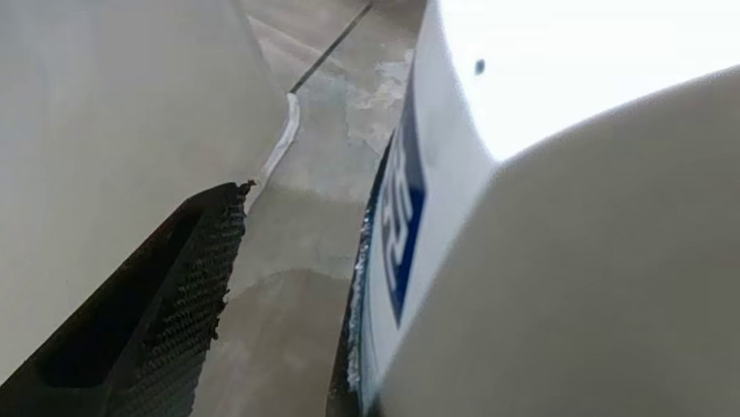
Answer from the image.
range to the spot at column 284, row 1: 39 cm
depth reading for the spot at column 145, row 84: 23 cm
range delta the spot at column 319, row 4 minus the spot at column 250, row 299: 11 cm
depth reading for the spot at column 158, row 173: 25 cm
estimated depth of the spot at column 384, row 72: 37 cm
camera range to the spot at column 93, row 254: 23 cm
